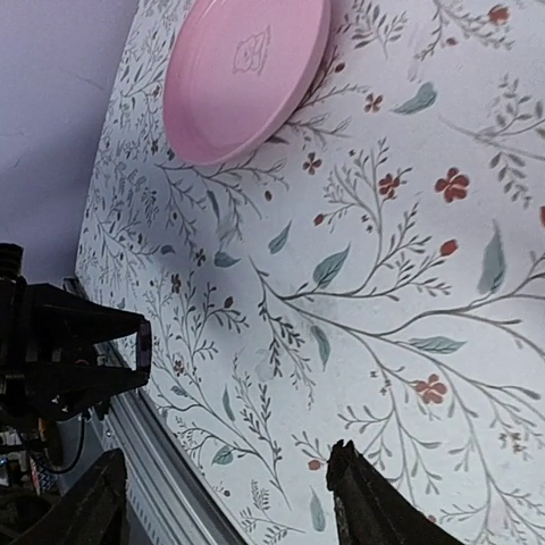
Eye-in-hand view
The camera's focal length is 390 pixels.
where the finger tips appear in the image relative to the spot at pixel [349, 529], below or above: above
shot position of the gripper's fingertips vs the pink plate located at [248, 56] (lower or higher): lower
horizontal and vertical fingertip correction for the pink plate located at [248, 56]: right 20 mm, up 124 mm
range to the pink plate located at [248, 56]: 274 mm
